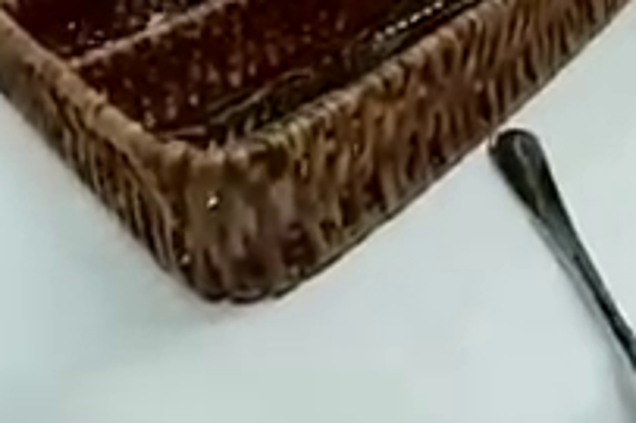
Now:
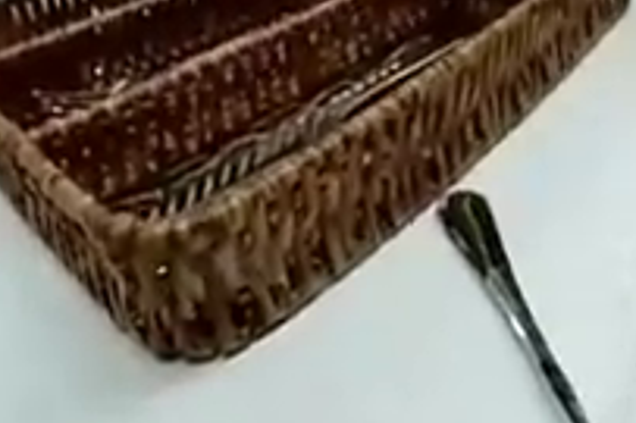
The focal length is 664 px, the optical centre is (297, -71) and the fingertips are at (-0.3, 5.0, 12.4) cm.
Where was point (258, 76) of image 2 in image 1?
[303, 9]
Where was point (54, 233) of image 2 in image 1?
[93, 168]
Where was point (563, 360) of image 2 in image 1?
[619, 301]
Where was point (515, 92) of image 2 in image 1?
[563, 31]
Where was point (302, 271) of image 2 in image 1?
[355, 206]
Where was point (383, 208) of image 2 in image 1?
[435, 144]
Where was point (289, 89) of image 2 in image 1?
[335, 23]
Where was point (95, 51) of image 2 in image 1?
out of view
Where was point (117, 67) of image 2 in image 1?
[154, 0]
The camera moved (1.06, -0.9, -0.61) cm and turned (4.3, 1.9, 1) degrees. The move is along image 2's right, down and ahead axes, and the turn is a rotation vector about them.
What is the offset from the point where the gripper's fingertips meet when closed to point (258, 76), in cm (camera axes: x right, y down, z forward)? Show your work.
In image 1: (303, 9)
Lens distortion: small
Corrected for the turn = (303, 9) rotated by (-4.3, -1.9, -1) degrees = (283, 60)
Parallax in x = 283 - 258 = 25 px
Pixels from centre = 283 - 297 = -14 px
Depth = (focal length * move right - pixels from centre * move ahead) / parallax = (664 * 1.06 - (-14) * (-0.61)) / 25 = (703.84 - 8.54) / 25 = 695.3 / 25 = 27.8 cm
Right of the camera: about -1.7 cm
Down from the camera: about 6.3 cm
From the fingertips = (right, down, depth) - fingertips = (-1.7, 6.3, 27.8) - (-0.3, 5.0, 12.4) = (-1.4, 1.3, 15.4) cm
Is that point where the fingertips would close? no
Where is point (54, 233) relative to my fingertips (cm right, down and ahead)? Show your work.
In image 1: (93, 168)
Lens distortion: too large to triangulate
Estimated depth: about 19.3 cm
Right of the camera: about -8.1 cm
Down from the camera: about 10.1 cm
From the fingertips = (right, down, depth) - fingertips = (-8.1, 10.1, 19.3) - (-0.3, 5.0, 12.4) = (-7.8, 5.1, 6.9) cm
Is that point where the fingertips would close? no
